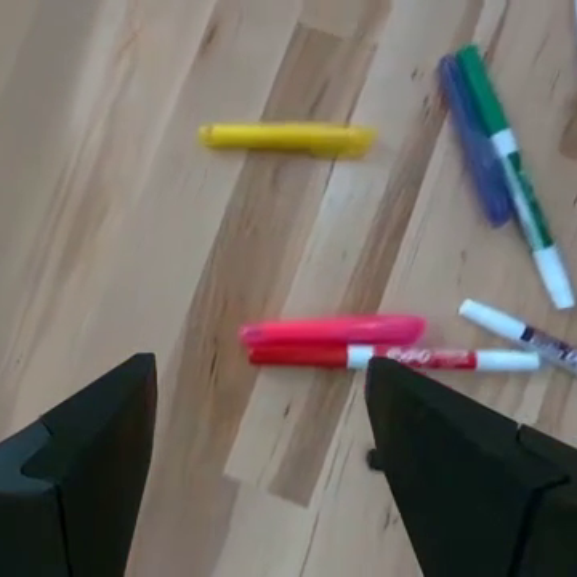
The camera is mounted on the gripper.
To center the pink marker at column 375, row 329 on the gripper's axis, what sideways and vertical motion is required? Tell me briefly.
Go 2.4 inches right and 1.8 inches down.
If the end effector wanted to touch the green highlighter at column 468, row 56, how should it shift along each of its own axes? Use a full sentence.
Move the gripper 4.3 inches right, 3.1 inches up and 7.2 inches forward.
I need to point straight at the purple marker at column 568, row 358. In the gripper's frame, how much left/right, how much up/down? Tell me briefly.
You'd move 5.9 inches right and 2.2 inches down.
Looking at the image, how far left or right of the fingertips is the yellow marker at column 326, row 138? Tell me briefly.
Probably 1.6 inches right.
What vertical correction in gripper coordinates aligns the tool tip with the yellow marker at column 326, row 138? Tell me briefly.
It's 1.6 inches up in the gripper's frame.
